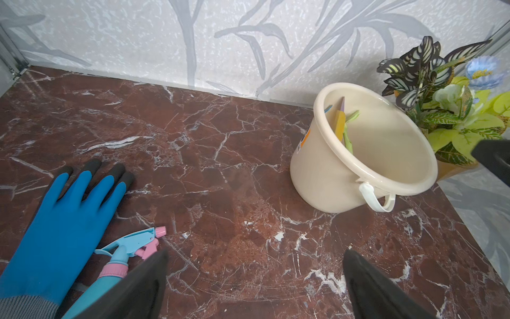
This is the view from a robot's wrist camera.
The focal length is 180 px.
- What displacement of the pink nozzle at pixel [160, 229], in camera-frame left/right, up/down and forward/back, would make it coincide with the spray bottle at pixel [130, 245]?
A. 3.4 centimetres left, 1.3 centimetres down, 2.3 centimetres back B. 3.4 centimetres right, 1.3 centimetres down, 2.3 centimetres back
- A
- Tell me: right or left, which direction moves the gripper away from the glove at pixel [62, 236]?
A. right B. left
- A
- Which lateral direction should the end effector move to line up with the cream bucket at pixel [339, 181]?
A. left B. right
- B
- With the spray bottle at pixel [130, 245] as the reference, is the cream bucket at pixel [339, 181] down or up on screen?
A. up B. down
- A
